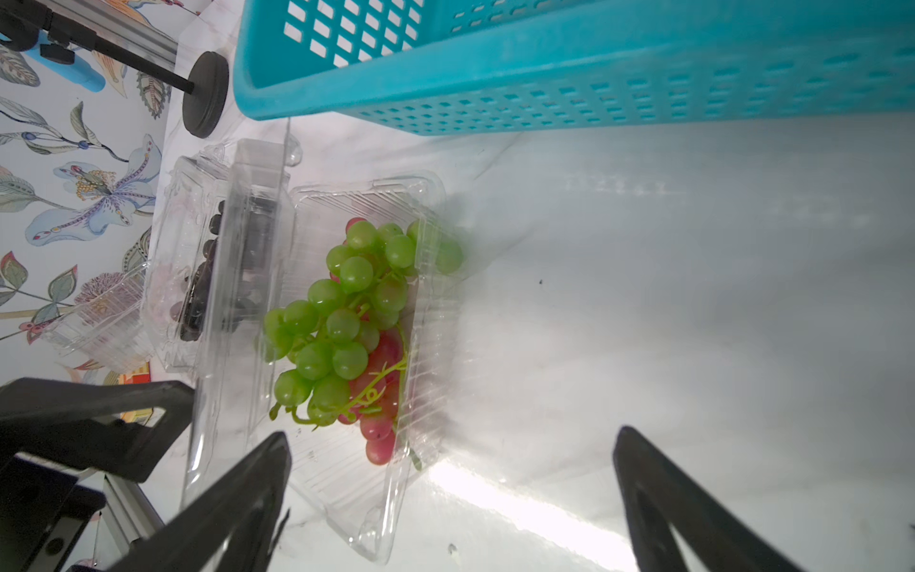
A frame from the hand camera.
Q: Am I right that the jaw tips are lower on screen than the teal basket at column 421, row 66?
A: yes
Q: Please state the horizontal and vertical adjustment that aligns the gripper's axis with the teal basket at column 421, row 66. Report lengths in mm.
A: left: 8 millimetres, up: 97 millimetres
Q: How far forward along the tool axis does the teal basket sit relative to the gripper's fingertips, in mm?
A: approximately 44 millimetres
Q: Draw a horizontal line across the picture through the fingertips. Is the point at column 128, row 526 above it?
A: no
